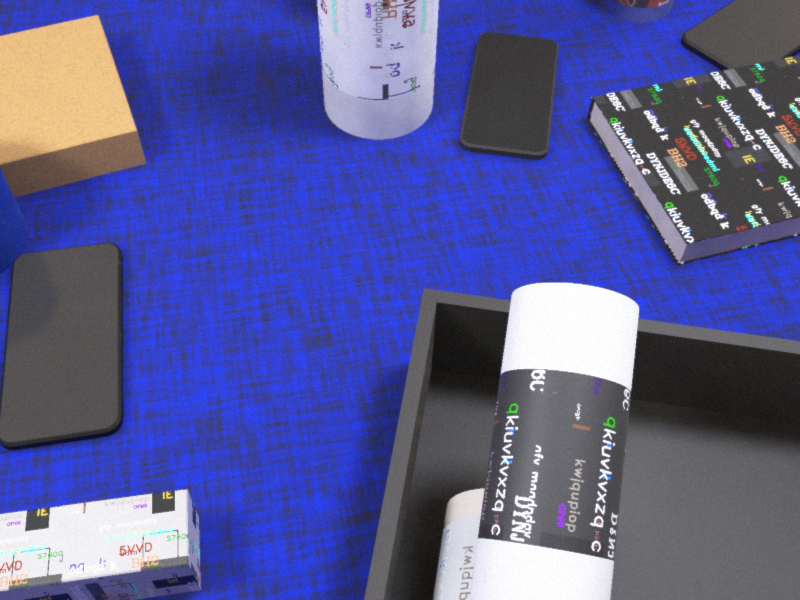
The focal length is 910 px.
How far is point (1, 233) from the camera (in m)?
0.610
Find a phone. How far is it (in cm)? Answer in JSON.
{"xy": [510, 96], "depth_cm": 73.2}
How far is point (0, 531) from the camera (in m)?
0.474
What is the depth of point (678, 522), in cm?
52.2
